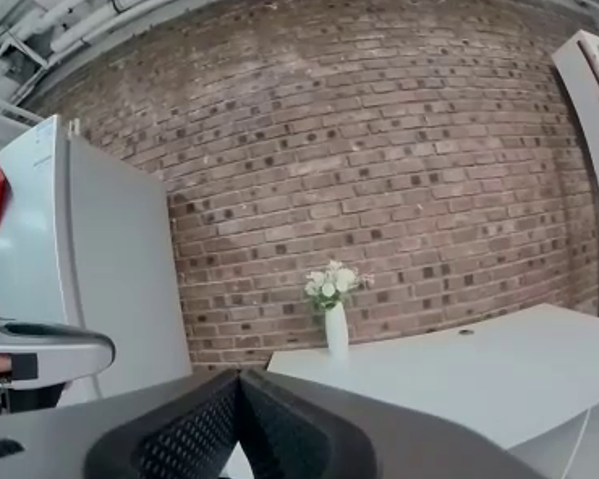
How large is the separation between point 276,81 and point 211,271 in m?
0.865

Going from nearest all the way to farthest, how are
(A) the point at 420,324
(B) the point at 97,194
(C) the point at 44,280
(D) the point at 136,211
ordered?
1. (C) the point at 44,280
2. (B) the point at 97,194
3. (D) the point at 136,211
4. (A) the point at 420,324

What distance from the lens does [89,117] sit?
0.998 metres

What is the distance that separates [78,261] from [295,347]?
80.6 cm

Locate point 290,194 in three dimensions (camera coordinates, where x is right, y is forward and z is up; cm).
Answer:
(-3.2, 95.4, 17.3)

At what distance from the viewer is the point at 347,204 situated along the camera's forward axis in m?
0.952

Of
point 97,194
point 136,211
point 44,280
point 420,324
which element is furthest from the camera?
point 420,324

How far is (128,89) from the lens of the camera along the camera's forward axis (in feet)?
3.273

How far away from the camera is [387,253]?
0.943 meters

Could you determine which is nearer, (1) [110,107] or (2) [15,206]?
(2) [15,206]

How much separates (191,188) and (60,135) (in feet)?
1.964

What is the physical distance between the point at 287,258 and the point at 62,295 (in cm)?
73.9

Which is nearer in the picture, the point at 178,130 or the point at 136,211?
the point at 136,211

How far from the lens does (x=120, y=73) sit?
3.304ft

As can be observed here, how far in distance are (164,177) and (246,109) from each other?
471 mm

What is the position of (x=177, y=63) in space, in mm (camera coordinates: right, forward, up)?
(-569, 998, 912)

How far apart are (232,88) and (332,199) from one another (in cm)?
66.8

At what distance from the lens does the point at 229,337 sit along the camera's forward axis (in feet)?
3.052

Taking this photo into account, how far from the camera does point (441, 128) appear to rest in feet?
3.160

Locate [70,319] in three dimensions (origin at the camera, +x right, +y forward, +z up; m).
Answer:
(-0.455, 0.343, -0.162)

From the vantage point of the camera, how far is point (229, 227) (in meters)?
0.952

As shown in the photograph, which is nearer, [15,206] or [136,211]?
[15,206]

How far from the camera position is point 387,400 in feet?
1.778
